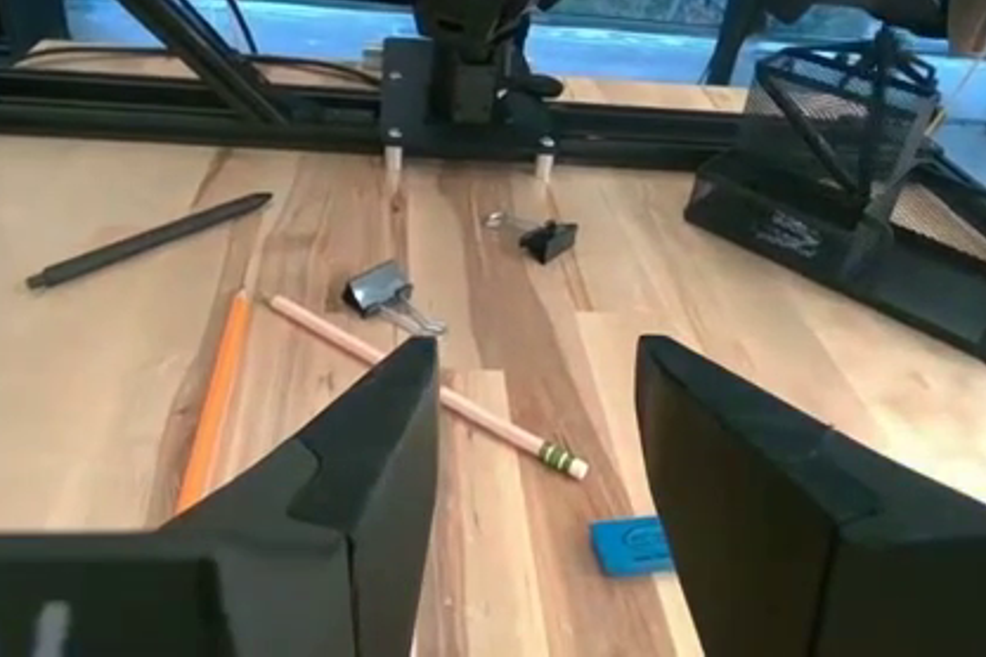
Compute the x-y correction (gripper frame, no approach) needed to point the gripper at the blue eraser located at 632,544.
Right: 4.7 cm and down: 15.3 cm
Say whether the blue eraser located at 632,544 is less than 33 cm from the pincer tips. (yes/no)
Yes
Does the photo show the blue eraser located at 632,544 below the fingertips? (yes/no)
Yes
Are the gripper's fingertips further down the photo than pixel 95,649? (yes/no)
No
